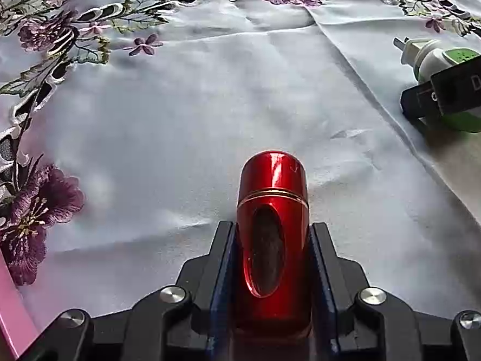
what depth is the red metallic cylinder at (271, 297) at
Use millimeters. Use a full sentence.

The camera is separated from the red metallic cylinder at (271, 297) by 89 millimeters.

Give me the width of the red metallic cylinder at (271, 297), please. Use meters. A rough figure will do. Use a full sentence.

The physical width of the red metallic cylinder at (271, 297) comes out to 0.02 meters.

